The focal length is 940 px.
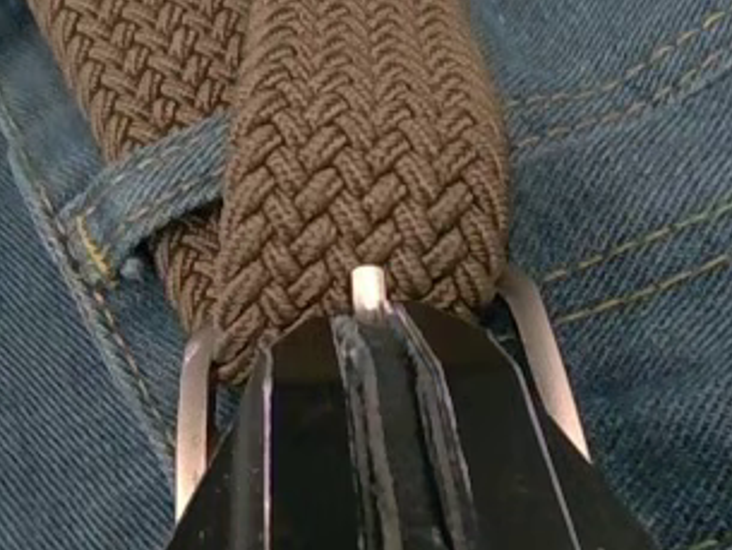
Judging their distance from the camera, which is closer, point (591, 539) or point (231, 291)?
point (591, 539)

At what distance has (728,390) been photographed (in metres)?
0.10

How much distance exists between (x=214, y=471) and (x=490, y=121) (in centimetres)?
6.1

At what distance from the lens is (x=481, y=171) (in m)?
0.11

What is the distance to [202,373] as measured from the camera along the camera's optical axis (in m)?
0.10

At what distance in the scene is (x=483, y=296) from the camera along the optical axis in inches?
4.01

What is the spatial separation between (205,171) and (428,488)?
0.215ft

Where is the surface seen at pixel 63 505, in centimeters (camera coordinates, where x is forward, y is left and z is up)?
(12.1, 3.9, -3.0)

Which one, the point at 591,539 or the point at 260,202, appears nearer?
the point at 591,539

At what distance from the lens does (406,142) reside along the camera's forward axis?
10.7cm

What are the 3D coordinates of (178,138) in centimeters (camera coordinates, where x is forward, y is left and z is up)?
(12.5, 2.5, 1.8)

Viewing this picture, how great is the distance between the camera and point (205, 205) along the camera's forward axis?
119 millimetres

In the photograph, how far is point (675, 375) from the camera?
104mm

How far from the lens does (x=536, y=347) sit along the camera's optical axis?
0.325 ft

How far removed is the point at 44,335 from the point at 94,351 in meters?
0.01

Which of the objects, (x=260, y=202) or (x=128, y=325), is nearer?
(x=260, y=202)

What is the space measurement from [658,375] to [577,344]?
1.0 centimetres
